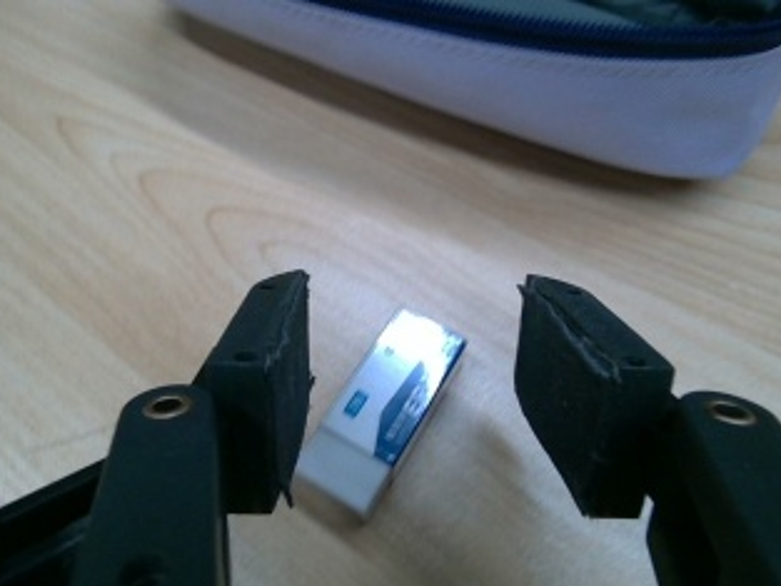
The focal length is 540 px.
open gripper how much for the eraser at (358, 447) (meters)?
0.017 m

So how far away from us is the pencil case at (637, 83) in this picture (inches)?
4.8 in

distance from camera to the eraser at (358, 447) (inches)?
4.2 in

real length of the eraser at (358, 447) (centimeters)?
4.2 cm

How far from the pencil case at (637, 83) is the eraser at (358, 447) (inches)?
4.0 in

